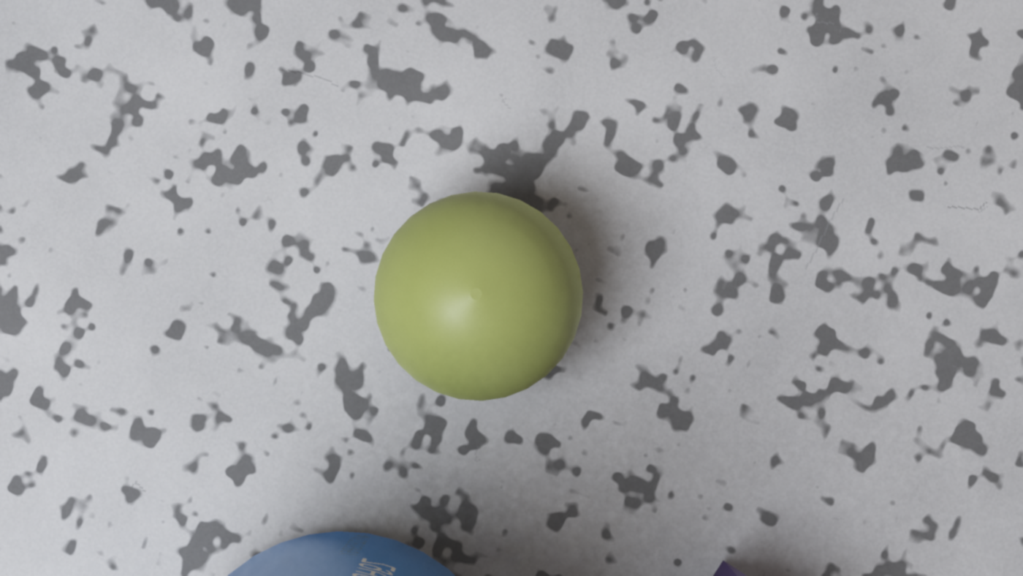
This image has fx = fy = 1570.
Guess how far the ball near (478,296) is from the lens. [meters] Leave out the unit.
0.294
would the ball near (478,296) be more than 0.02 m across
yes
